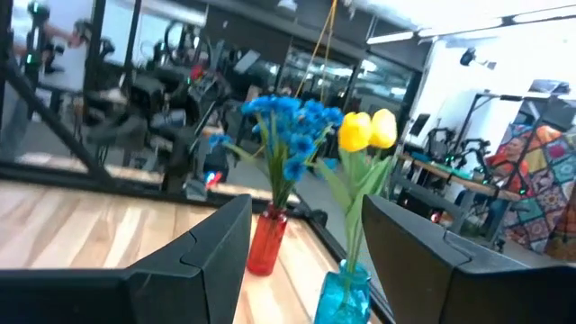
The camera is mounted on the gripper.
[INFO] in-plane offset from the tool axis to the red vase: Left: 2.0 inches; down: 10.4 inches.
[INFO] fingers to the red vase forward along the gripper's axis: 13.3 inches.
